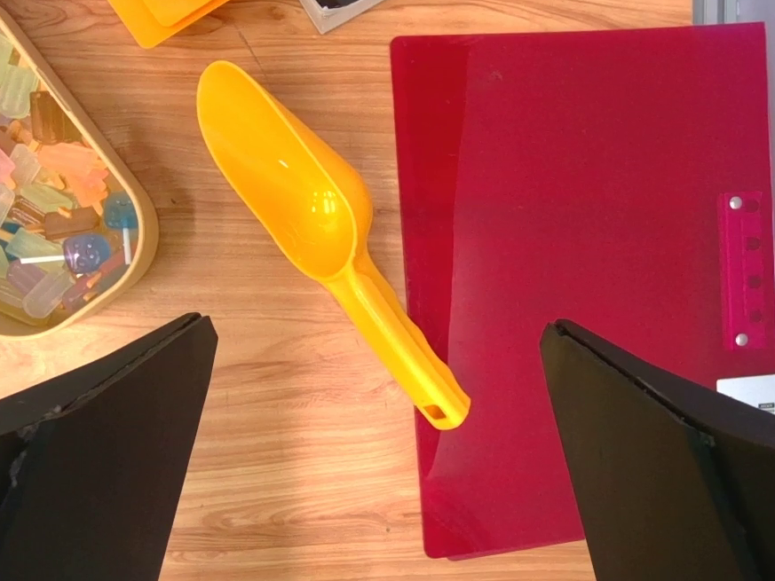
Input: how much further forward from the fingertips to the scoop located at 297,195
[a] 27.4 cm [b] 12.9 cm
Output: [b]
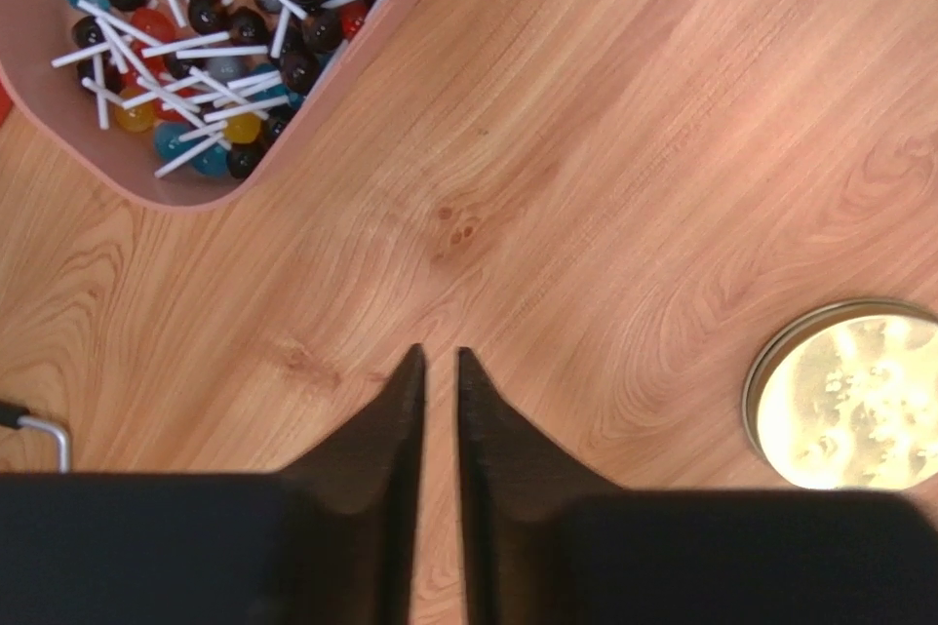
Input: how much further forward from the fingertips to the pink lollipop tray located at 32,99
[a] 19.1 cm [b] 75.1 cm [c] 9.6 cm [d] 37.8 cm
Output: [c]
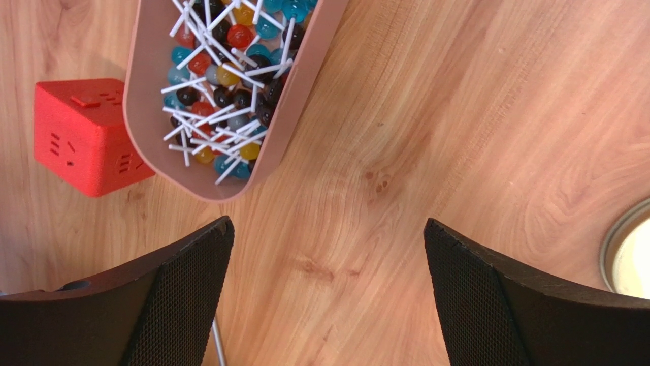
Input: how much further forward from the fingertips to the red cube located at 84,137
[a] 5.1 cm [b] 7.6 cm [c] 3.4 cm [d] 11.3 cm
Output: [b]
